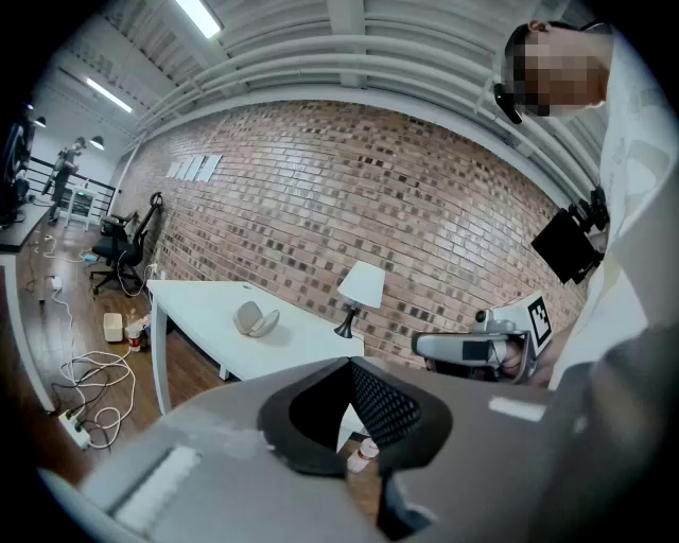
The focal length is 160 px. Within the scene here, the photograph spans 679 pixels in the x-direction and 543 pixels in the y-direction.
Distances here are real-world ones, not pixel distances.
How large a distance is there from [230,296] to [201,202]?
1112mm

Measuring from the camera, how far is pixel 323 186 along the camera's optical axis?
0.916 metres

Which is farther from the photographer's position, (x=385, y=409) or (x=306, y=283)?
(x=306, y=283)

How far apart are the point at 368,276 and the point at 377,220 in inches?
14.73

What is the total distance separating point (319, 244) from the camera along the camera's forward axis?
90.0cm

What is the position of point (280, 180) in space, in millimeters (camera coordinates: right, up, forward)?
(-425, 637, 955)

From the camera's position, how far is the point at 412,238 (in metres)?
0.841

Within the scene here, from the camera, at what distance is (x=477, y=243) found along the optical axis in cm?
79.0

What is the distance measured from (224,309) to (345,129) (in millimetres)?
1324

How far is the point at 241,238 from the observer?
968 millimetres

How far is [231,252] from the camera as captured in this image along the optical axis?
973 mm

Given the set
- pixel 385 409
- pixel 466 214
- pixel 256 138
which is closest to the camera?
pixel 385 409

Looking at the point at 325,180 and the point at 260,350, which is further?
the point at 325,180

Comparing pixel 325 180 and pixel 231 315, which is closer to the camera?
pixel 231 315

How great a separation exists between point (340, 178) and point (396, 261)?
0.611m

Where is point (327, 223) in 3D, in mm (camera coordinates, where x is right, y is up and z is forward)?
(-93, 298, 901)

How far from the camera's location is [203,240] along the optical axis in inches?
40.06

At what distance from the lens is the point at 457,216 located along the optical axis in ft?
2.666

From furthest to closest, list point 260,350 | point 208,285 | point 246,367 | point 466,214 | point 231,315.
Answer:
point 466,214 → point 208,285 → point 231,315 → point 260,350 → point 246,367

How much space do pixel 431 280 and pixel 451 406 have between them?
0.889 m

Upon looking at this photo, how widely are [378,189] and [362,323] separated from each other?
2.581 ft

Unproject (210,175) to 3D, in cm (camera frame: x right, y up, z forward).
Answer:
(-118.4, 88.6, 105.0)

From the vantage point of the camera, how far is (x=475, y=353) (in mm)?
126
